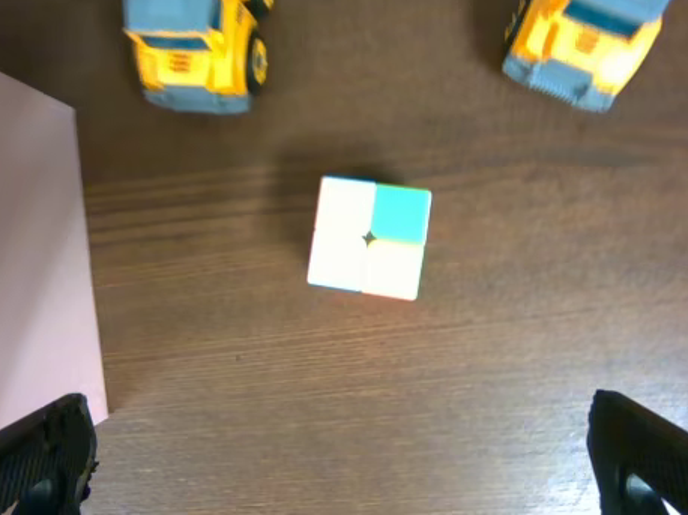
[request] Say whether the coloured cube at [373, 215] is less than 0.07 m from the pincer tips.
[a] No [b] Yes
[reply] [a]
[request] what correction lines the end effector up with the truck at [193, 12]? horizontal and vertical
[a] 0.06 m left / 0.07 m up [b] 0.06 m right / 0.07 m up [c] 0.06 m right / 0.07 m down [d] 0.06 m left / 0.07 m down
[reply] [a]
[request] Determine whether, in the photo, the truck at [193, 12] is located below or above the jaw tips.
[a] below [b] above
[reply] [b]
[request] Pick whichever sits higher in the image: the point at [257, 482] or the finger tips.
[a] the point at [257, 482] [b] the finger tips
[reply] [b]
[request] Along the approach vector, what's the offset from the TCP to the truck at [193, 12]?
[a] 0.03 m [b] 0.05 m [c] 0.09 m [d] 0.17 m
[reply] [d]
